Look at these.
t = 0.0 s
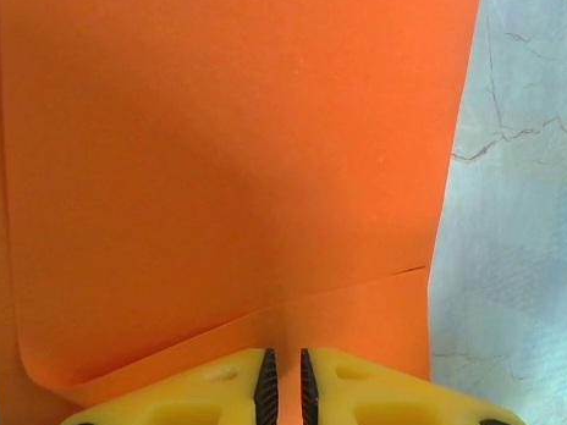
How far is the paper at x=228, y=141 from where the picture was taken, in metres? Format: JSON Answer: {"estimate_m": 0.076}
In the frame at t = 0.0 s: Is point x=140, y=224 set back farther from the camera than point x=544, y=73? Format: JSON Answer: {"estimate": false}
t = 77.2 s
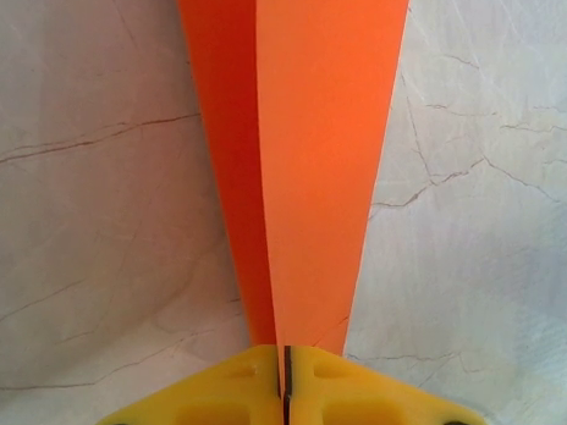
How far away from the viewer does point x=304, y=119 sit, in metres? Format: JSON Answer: {"estimate_m": 0.117}
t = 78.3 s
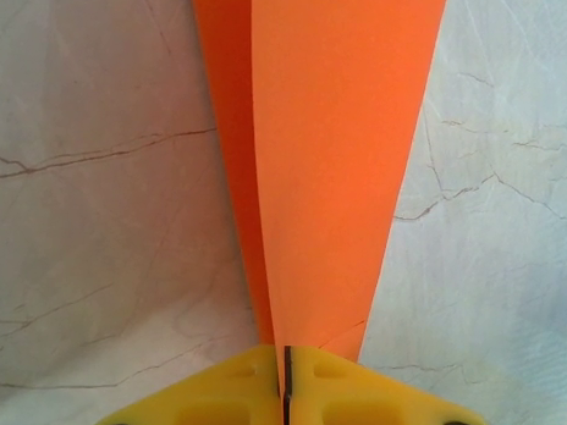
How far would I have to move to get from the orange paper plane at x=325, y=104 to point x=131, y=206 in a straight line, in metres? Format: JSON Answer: {"estimate_m": 0.056}
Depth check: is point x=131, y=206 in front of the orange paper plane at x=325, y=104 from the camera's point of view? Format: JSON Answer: {"estimate": true}
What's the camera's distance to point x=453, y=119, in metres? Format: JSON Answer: {"estimate_m": 0.163}
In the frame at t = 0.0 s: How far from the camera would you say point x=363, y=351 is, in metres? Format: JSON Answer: {"estimate_m": 0.114}
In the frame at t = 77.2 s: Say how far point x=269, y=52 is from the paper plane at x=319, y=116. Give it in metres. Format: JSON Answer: {"estimate_m": 0.024}
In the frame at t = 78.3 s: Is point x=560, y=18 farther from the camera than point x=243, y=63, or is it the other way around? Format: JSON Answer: {"estimate": "point x=560, y=18"}
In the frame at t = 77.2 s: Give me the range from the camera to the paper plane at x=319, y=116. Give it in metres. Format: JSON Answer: {"estimate_m": 0.121}
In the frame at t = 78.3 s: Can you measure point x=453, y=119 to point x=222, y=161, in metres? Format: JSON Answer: {"estimate_m": 0.093}
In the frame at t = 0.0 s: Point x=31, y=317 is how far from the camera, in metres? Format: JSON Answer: {"estimate_m": 0.064}
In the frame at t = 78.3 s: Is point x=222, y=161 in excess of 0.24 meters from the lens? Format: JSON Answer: {"estimate": false}
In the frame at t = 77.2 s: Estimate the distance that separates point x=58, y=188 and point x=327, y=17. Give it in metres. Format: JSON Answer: {"estimate_m": 0.073}
